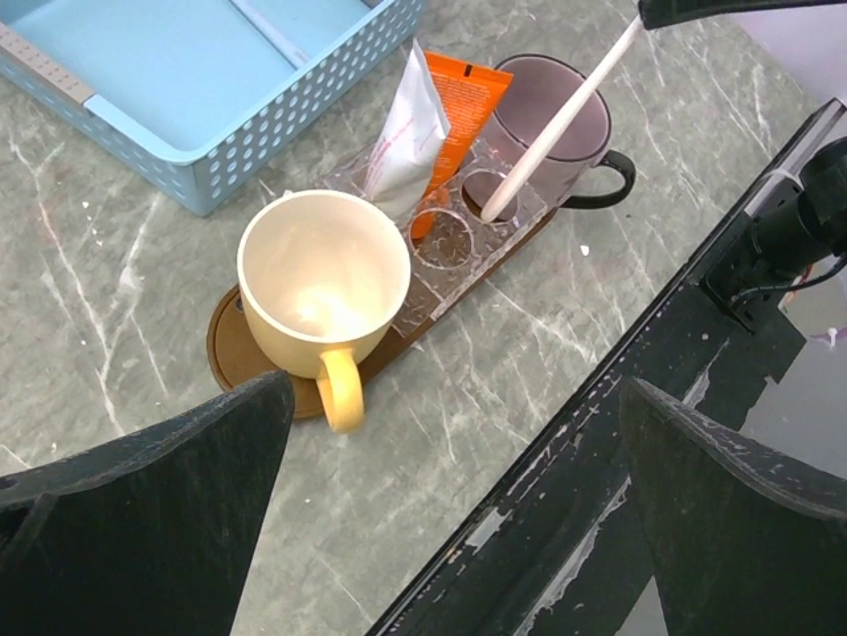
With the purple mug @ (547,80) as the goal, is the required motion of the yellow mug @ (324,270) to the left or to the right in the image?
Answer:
right
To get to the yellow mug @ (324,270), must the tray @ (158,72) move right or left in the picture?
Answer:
right
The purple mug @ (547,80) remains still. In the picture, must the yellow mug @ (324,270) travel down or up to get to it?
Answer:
up
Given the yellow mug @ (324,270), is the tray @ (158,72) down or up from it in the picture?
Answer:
up
